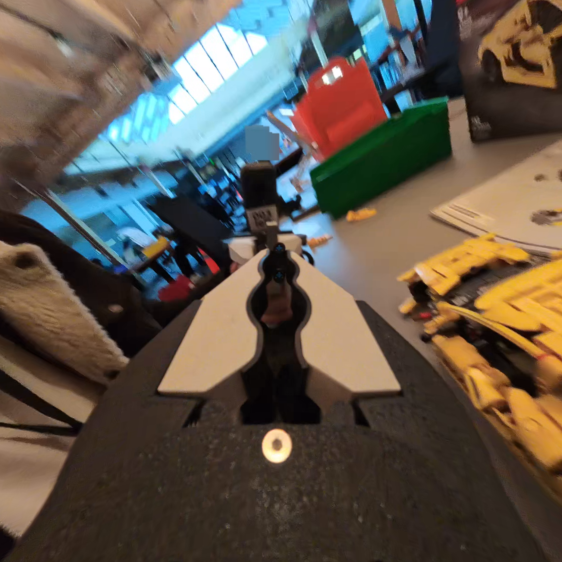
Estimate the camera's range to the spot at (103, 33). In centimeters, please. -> 345.7 cm
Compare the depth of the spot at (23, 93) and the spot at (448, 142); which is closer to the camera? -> the spot at (448, 142)
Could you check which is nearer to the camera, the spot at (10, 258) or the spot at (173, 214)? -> the spot at (10, 258)
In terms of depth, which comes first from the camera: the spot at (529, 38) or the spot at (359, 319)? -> the spot at (359, 319)
